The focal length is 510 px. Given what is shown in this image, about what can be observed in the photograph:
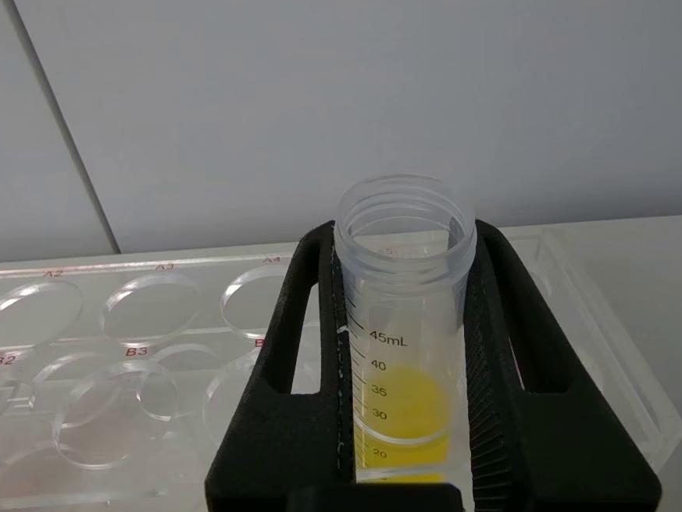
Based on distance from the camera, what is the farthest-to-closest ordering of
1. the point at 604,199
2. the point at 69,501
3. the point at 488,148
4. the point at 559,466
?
the point at 604,199 > the point at 488,148 > the point at 69,501 > the point at 559,466

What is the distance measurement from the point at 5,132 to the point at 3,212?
5.1 centimetres

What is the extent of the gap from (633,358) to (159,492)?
0.199 metres

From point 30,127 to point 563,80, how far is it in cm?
27.1

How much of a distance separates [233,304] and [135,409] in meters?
0.066

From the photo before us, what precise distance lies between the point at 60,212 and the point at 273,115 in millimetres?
134

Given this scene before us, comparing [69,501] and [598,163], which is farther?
[598,163]

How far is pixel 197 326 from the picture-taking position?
0.779 ft

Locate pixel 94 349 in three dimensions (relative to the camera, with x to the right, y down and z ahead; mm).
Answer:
(-110, 42, 230)

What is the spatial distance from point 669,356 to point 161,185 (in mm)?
265

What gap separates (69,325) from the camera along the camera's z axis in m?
0.244

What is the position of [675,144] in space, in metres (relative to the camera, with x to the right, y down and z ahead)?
(0.195, -0.065, 0.288)

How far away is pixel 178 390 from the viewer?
0.685ft

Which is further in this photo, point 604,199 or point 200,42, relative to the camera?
point 604,199

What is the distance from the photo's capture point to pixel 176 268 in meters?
0.277

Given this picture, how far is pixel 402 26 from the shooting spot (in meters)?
0.238

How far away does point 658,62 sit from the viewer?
0.257 meters

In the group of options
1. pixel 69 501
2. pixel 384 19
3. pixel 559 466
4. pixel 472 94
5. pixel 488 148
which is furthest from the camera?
pixel 488 148

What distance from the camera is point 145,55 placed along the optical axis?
23.9 centimetres

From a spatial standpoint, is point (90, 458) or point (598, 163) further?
point (598, 163)

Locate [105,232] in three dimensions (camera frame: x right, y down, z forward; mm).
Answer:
(-137, -14, 299)

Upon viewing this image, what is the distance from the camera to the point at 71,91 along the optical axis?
246mm

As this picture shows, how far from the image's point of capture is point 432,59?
24.9 centimetres
